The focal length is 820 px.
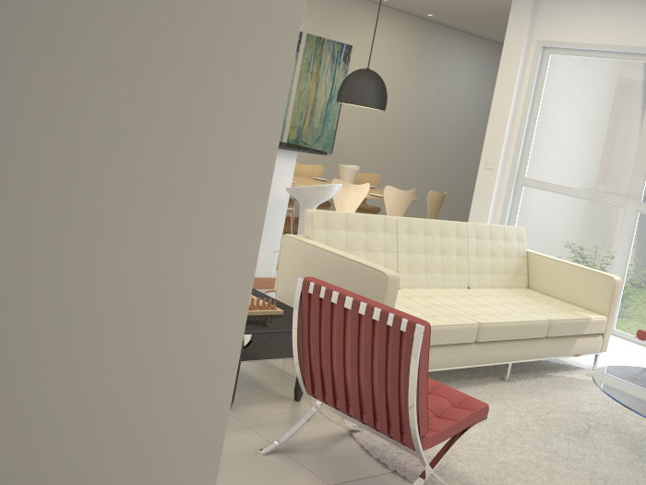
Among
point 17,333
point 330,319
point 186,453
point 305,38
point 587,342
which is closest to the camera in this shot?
point 17,333

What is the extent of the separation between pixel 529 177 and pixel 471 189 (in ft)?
16.1

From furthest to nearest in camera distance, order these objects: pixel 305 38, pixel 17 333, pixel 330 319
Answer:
pixel 305 38, pixel 330 319, pixel 17 333

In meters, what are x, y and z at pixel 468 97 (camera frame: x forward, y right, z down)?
(12.85, 2.31, -2.30)

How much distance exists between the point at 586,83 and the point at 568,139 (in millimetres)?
576

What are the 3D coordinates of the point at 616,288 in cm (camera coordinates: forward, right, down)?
(621, 220, 34)

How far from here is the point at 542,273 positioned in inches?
262

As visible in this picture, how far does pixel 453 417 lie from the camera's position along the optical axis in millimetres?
3602

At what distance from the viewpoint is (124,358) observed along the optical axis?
1.90 metres

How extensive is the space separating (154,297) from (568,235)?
6889 mm

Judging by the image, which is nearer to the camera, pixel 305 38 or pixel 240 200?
pixel 240 200

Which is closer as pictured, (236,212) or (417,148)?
(236,212)

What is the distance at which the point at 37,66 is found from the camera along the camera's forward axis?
5.25 ft

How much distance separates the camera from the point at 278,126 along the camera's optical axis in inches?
79.8

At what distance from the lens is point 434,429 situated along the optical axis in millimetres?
3495

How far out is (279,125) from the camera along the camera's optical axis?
203 centimetres

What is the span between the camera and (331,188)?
6396 mm

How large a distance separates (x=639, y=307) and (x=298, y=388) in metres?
4.41

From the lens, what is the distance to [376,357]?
3.41m

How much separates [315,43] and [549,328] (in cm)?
605

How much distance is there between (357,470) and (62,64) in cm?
263

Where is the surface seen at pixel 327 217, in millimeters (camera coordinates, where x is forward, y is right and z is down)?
(5274, 27, -162)
